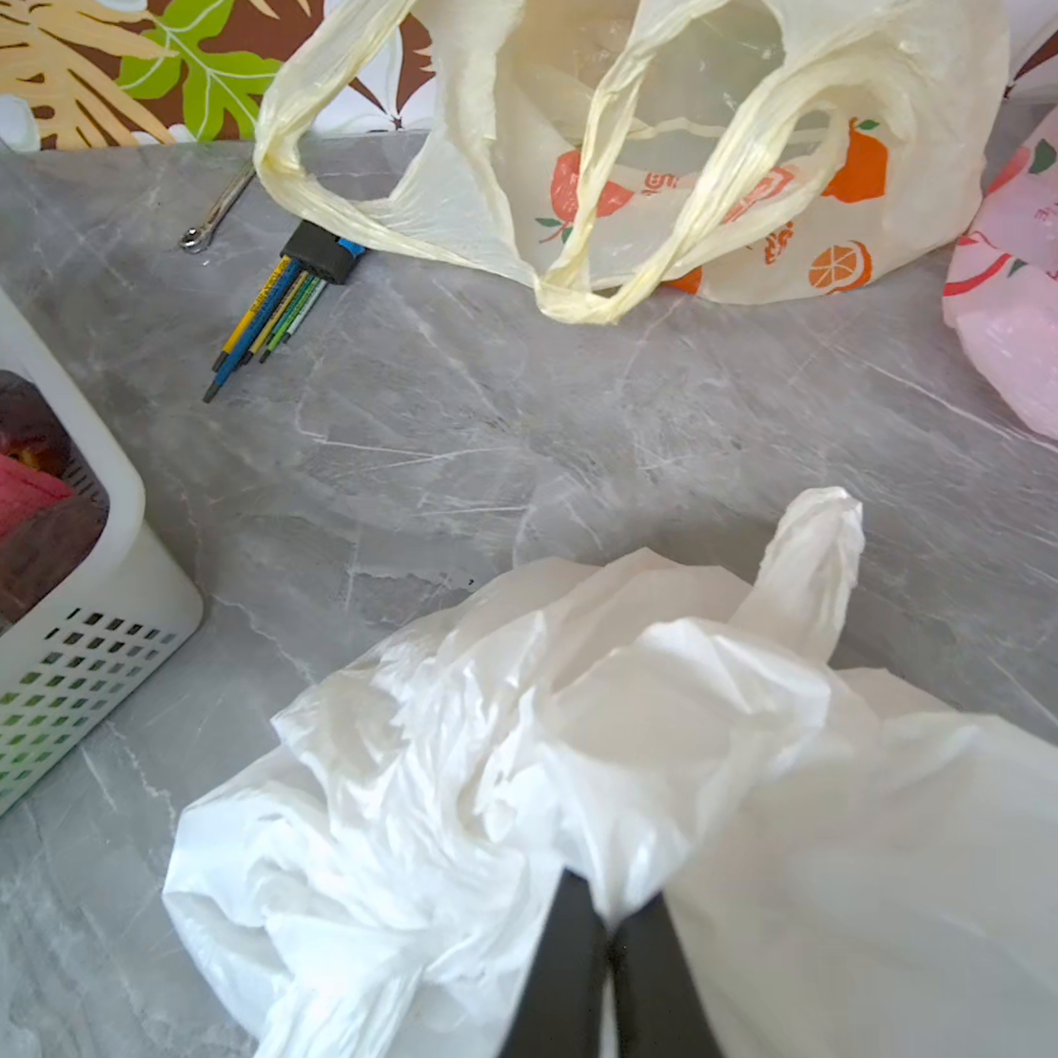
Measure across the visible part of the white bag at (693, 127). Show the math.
Real size ≈ 33.4 cm
Edges: (257, 127), (989, 127)
Size in pixels = 989 - 257 = 732 px
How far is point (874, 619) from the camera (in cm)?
30.5
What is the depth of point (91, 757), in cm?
33.3
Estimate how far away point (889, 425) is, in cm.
35.2
